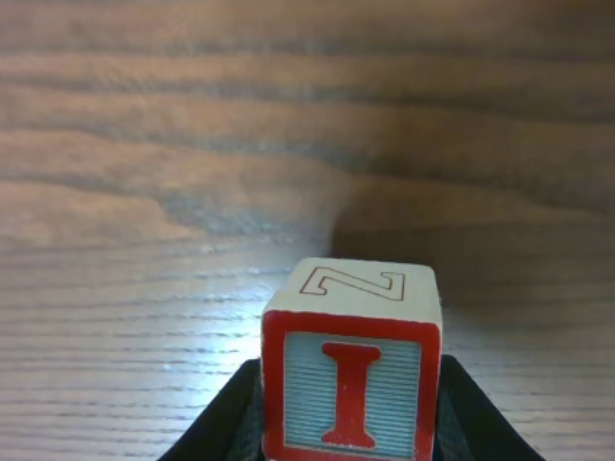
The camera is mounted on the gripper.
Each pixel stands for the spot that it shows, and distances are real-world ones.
Going straight from point (57, 133) to point (121, 115) covers 2.0 centimetres.
Comparing point (57, 133) and point (269, 317), the smaller distance from the camera belongs to point (269, 317).
Looking at point (586, 42) and point (121, 115), what sits nearer the lens is point (586, 42).
The distance from the camera to point (454, 156) comes out to 11.1 centimetres.
The depth of point (365, 454) is 8.0 centimetres.
